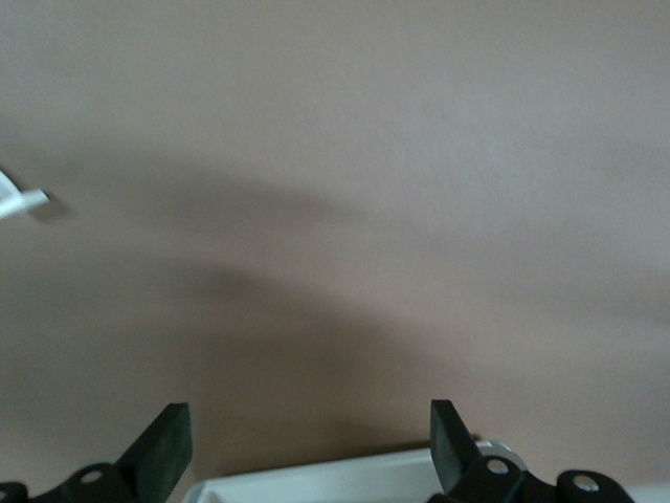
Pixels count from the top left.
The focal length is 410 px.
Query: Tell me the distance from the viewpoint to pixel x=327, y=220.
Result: 0.313 m
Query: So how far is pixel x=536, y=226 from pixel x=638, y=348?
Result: 0.146 m
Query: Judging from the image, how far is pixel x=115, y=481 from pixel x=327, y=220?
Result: 0.232 m
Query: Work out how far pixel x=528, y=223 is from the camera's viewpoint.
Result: 0.319 m
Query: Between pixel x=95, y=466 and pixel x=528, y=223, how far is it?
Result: 0.313 m
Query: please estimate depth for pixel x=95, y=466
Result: 0.107 m
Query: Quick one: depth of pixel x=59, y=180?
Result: 0.299 m
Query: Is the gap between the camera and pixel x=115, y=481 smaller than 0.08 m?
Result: no
